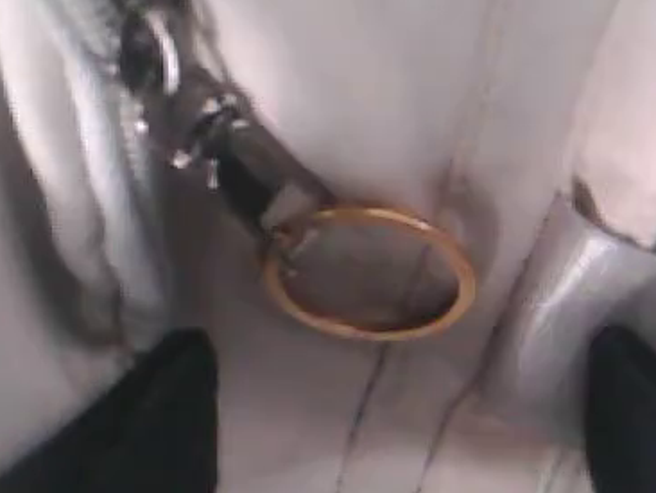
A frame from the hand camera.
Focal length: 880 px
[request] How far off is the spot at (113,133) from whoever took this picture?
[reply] 104 mm.
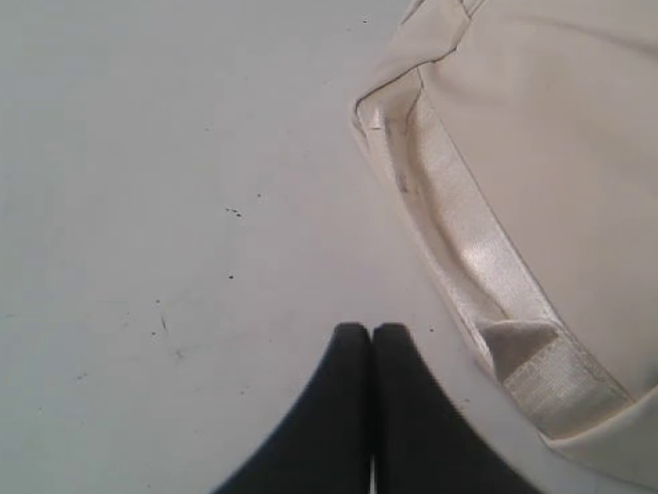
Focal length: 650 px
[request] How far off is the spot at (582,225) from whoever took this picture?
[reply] 247 mm.
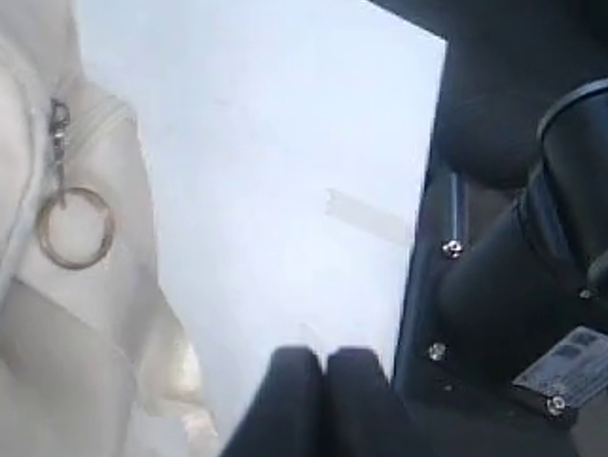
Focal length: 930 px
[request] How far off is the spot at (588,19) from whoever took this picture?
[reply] 1186 mm.
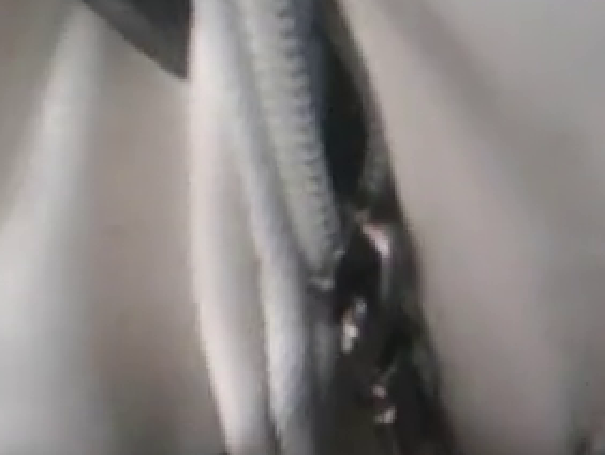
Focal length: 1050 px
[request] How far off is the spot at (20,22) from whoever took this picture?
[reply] 131 mm.
